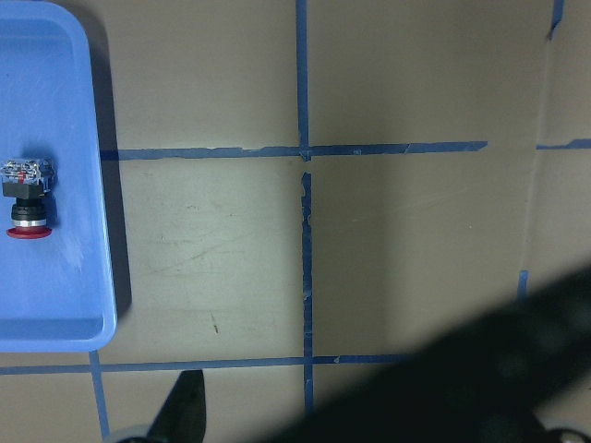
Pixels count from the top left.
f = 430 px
How far off is the spot at pixel 18,133 from whoever took this picture, in centimetres?
41.2 centimetres
At what distance from the camera does the spot at pixel 87,427 appear, in centimetres?
50.1 centimetres
Estimate the distance that separates the spot at pixel 18,133 and the spot at pixel 87,427. (in centimetres)
34.0 centimetres
So how far away from us is the spot at pixel 459,328 in this picture, in centimetres?
48.7 centimetres
